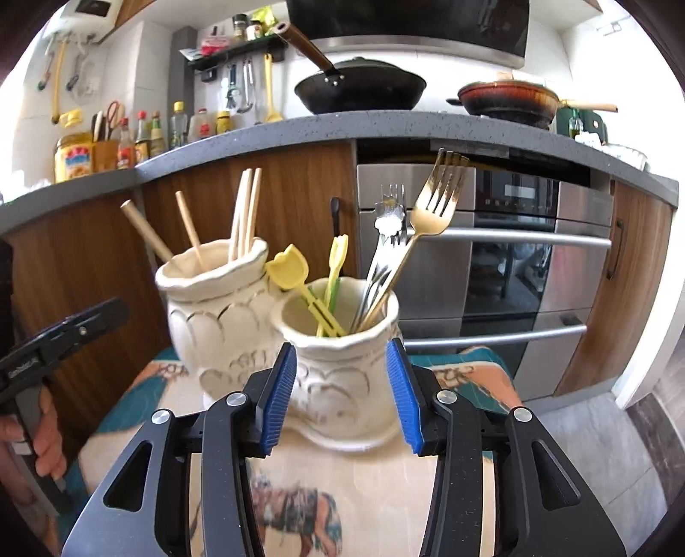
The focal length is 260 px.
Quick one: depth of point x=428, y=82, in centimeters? 73.0 cm
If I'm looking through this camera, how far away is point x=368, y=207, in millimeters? 414 mm
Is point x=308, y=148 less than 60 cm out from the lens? Yes
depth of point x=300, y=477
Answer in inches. 6.2 in
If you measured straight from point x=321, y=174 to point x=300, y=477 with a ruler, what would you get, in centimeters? 40.2 cm
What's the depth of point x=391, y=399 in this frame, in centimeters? 16.5 cm
